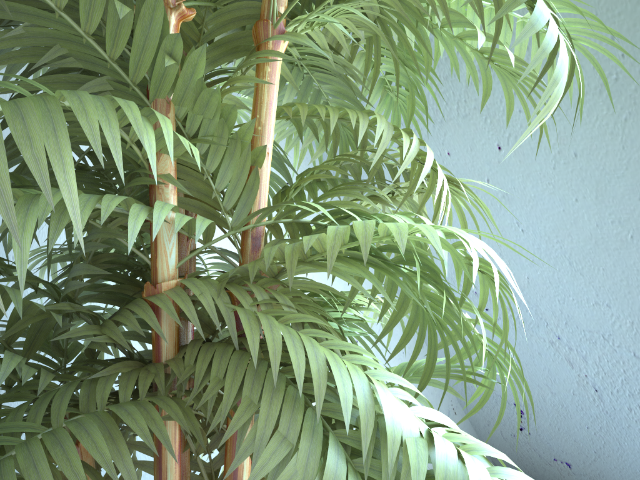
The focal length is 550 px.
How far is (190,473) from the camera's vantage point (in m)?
0.58

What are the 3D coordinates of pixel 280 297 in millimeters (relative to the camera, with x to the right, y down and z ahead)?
(-35, 51, 490)

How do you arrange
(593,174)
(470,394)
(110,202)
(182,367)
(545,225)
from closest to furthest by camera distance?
1. (110,202)
2. (182,367)
3. (593,174)
4. (545,225)
5. (470,394)

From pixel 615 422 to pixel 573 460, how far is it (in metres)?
0.37

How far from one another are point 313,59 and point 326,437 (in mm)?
475

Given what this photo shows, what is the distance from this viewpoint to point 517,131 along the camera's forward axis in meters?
1.33

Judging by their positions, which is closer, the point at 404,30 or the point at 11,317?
the point at 11,317

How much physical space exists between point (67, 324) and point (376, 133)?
1.16 ft

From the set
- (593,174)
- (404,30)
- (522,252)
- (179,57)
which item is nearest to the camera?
(179,57)

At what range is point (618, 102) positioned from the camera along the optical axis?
1125 millimetres

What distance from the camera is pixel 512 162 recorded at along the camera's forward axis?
4.59 ft

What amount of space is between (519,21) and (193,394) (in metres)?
0.61

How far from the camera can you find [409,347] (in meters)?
2.18

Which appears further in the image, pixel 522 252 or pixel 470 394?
pixel 470 394

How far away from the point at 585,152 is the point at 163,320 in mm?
1081

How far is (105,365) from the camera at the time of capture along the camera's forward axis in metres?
0.50

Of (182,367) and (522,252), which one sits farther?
(522,252)

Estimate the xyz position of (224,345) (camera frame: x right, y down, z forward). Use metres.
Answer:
(-0.08, 0.09, 0.48)

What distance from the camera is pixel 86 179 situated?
0.62 m

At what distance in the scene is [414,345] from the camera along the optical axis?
86.4 inches

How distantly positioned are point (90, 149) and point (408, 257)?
0.38m

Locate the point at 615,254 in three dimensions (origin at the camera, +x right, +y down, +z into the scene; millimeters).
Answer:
(720, 34, 1351)

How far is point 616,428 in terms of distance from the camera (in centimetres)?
174
